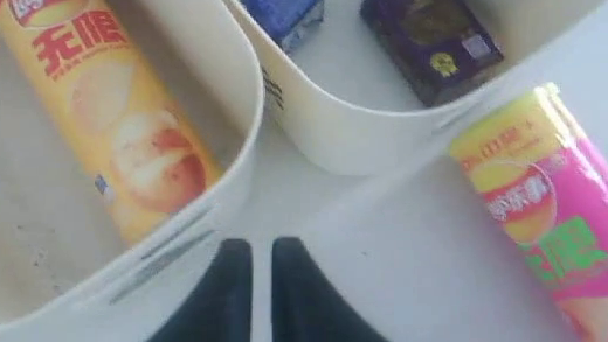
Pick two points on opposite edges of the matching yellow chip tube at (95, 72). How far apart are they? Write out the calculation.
Physical size: about 6.2 cm
Edge pixels: (44, 104), (136, 49)
Size in pixels = sqrt((136 - 44)^2 + (104 - 49)^2) = 107 px
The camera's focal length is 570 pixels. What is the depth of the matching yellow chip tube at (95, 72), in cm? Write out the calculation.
Distance from the camera = focal length * physical size / size in pixels = 570 * 6.2 / 107 = 33.0 cm
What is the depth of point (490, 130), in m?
0.314
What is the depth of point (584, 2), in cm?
27.3
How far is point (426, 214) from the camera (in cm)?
37.0
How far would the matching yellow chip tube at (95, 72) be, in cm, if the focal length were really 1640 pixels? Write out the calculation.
Distance from the camera = focal length * physical size / size in pixels = 1640 * 6.2 / 107 = 95.0 cm
